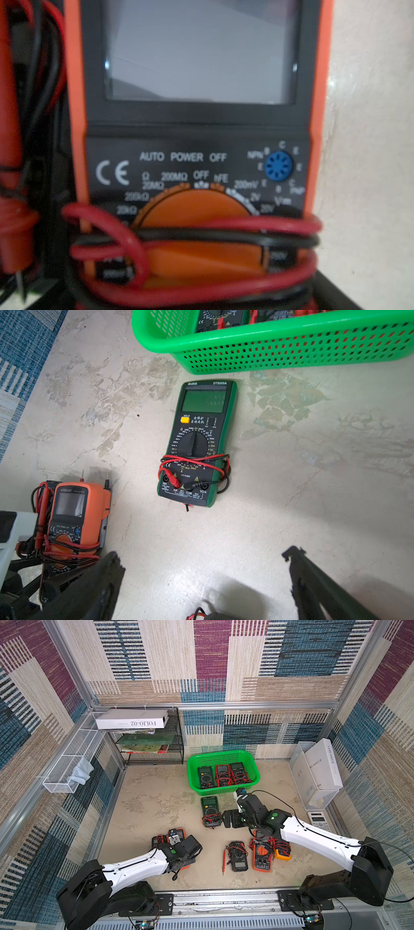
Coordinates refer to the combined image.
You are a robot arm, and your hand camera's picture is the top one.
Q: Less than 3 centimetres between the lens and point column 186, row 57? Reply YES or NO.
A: NO
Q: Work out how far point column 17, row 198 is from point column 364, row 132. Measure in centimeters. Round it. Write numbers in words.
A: Sixteen centimetres
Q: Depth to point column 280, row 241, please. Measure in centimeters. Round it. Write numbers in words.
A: Five centimetres
